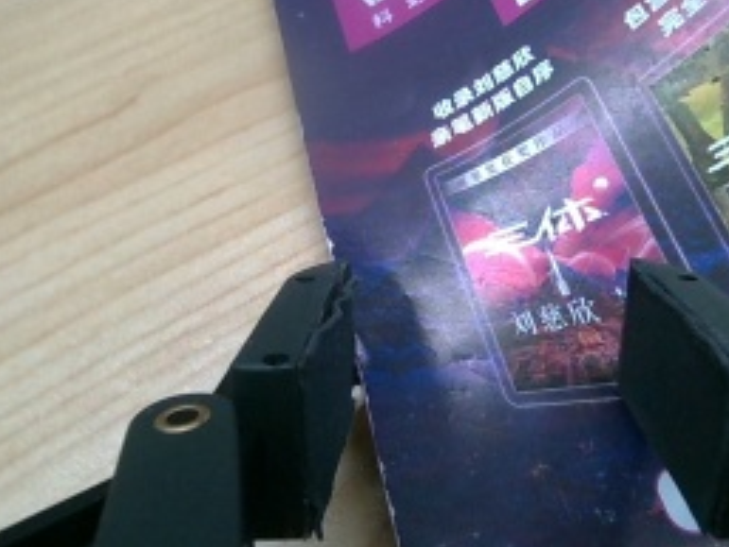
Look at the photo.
Of the spot at pixel <180, 228> and the cover at pixel <682, 106>, the one in front from the camera's view is the cover at pixel <682, 106>.
As for the spot at pixel <129, 270> and the spot at pixel <407, 372>, the farther away is the spot at pixel <129, 270>.
The camera depth at the spot at pixel <4, 301> is 13.4 cm.
The spot at pixel <273, 347> appears at a camera distance of 7.5 cm.
Comparing how far the spot at pixel <563, 49> and the spot at pixel <676, 454> are from the camera, the farther is the spot at pixel <563, 49>.
